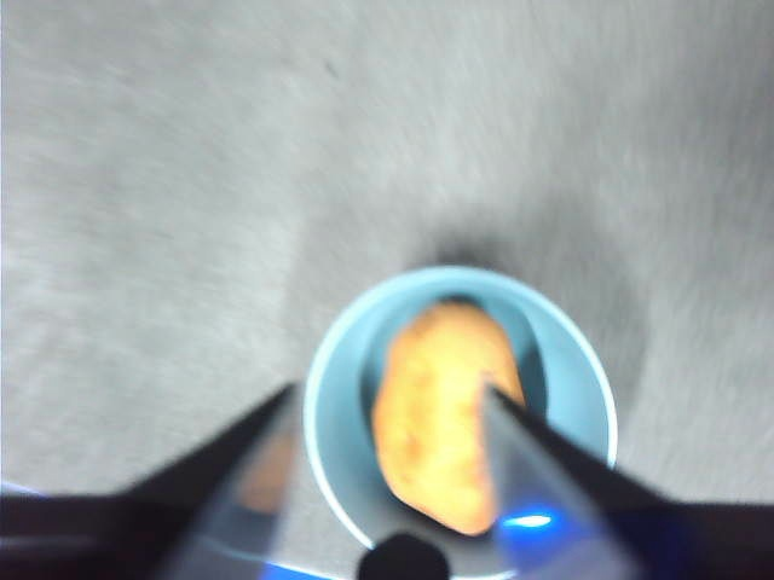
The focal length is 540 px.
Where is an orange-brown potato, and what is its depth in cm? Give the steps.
Position in the image: (452, 351)
Endpoints: (423, 511), (472, 304)
Size in pixels = √((472 - 423)² + (511 - 304)²) = 213 px
Actual size ≈ 8.5 cm
Depth = focal length · actual size / size in pixels = 540 · 8.5 / 213 = 21.5 cm
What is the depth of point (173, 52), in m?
0.298
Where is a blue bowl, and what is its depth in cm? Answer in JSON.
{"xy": [565, 386], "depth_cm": 22.7}
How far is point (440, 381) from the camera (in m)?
0.210
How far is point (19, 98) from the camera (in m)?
0.320
